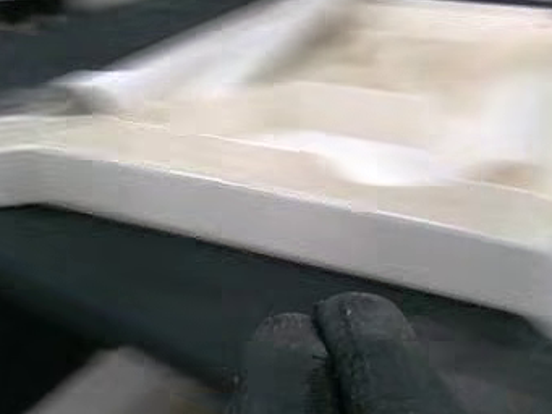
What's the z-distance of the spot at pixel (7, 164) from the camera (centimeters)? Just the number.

30.8

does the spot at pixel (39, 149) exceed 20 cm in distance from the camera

Yep

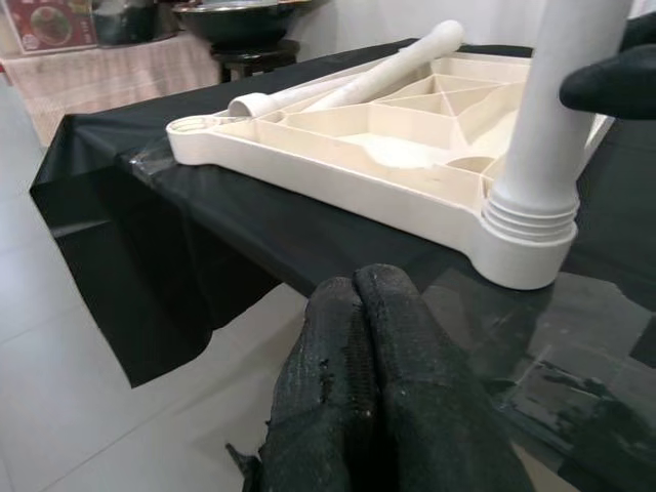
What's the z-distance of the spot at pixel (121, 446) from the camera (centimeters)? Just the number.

81.6

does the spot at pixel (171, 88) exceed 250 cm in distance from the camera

Nope

